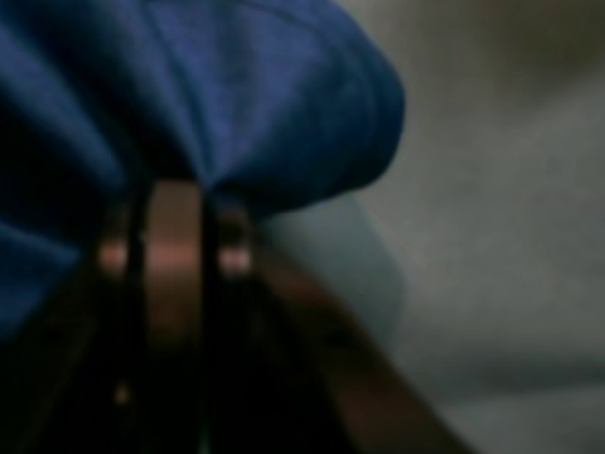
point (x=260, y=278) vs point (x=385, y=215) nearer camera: Point (x=260, y=278)
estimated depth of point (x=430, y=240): 23 cm
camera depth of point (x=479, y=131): 24 cm
